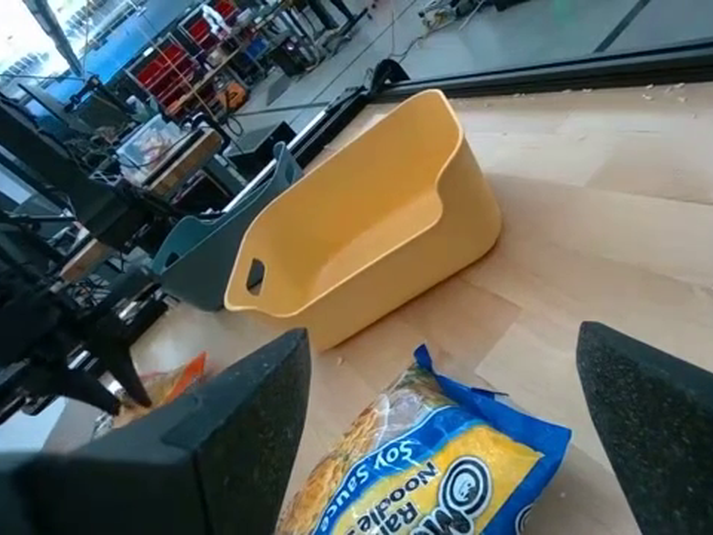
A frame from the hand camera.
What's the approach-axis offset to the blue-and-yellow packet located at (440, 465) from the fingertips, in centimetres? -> 6.0 centimetres
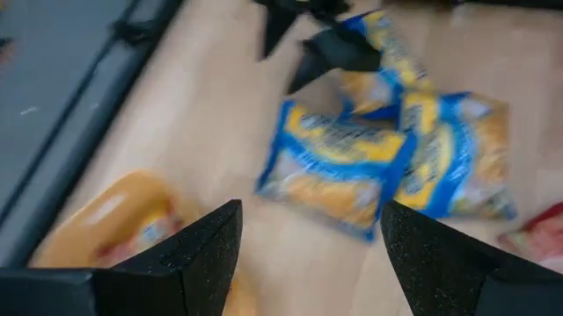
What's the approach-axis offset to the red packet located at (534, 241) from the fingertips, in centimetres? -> 11.7 centimetres
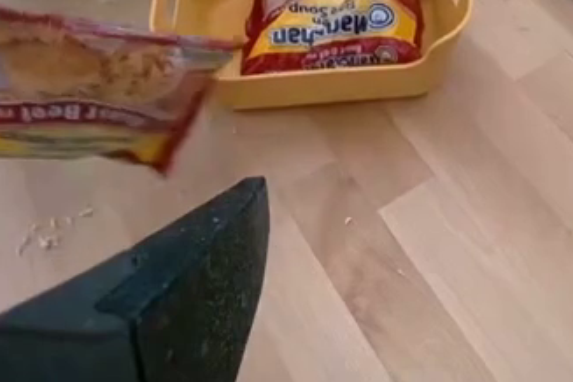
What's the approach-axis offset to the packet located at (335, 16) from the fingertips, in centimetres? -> 29.6 centimetres
